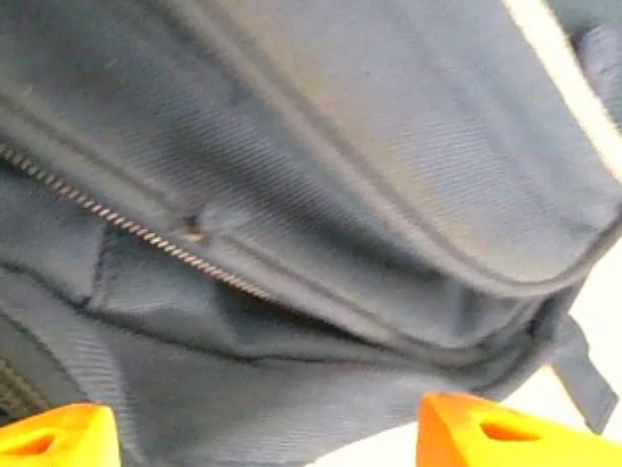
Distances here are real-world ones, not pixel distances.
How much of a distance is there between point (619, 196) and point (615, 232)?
0.42 inches

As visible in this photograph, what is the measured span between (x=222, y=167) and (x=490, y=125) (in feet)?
0.201

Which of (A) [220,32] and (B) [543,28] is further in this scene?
(B) [543,28]

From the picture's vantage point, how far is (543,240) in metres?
0.190

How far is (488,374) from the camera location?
20.7cm

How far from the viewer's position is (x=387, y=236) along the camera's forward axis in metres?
0.162

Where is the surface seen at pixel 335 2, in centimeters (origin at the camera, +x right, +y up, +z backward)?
(0.4, 4.1, -13.5)

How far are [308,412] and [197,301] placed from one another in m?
0.035

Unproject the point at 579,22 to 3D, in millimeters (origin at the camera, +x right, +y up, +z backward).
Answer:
(67, 53, -193)

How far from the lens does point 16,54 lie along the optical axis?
11.8cm

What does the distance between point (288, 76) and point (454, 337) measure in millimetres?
87

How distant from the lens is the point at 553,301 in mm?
218

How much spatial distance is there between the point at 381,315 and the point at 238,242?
0.138 feet

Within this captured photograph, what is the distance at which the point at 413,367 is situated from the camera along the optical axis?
0.187 metres

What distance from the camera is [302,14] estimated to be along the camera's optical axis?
0.131m

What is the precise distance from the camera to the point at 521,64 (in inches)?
6.52

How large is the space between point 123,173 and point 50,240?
0.76 inches

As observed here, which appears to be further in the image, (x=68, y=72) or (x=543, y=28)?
(x=543, y=28)

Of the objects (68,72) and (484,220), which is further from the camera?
(484,220)

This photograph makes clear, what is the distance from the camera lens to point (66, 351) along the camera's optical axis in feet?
0.459

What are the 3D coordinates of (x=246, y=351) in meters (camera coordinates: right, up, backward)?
(-0.014, -0.024, -0.163)
